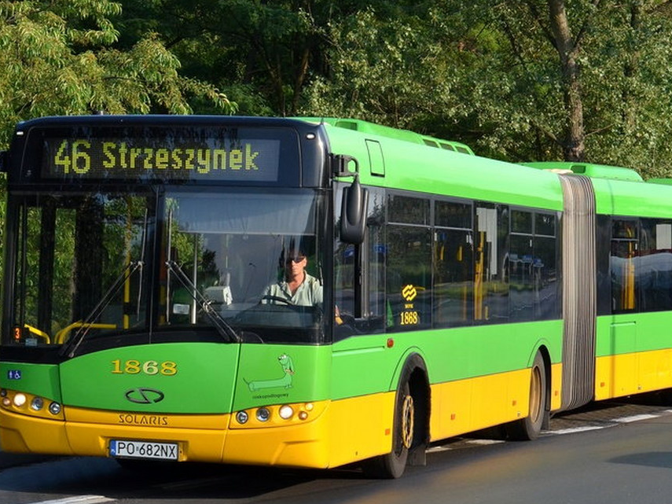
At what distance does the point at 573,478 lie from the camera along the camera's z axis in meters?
12.9

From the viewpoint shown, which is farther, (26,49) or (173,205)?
(26,49)

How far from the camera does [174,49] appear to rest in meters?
40.7

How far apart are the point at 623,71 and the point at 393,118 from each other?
4.84 m

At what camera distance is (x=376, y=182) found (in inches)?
491

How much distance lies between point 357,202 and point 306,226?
0.50m

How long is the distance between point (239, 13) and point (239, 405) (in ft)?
90.5

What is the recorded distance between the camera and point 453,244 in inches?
558

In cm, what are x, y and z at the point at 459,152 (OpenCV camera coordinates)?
(122, -99, 1518)

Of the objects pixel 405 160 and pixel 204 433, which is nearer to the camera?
pixel 204 433

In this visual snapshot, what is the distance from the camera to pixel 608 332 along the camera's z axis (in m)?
19.1

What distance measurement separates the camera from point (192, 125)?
37.9 ft

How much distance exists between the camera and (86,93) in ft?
64.5

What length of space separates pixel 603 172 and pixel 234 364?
1016 cm

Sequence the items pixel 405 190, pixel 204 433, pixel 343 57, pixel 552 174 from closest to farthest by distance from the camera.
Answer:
pixel 204 433
pixel 405 190
pixel 552 174
pixel 343 57

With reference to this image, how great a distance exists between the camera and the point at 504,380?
15512 millimetres

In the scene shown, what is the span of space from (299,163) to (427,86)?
20670mm

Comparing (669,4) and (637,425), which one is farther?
(669,4)

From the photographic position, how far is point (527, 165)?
18.3 m

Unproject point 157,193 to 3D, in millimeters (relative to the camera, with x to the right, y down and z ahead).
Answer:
(-1325, -432, 11430)

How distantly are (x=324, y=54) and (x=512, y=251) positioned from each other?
24.3m

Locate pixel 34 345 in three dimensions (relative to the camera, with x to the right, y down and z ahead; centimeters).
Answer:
(-227, 70, 1158)

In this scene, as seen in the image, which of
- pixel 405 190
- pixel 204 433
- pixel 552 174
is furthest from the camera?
pixel 552 174
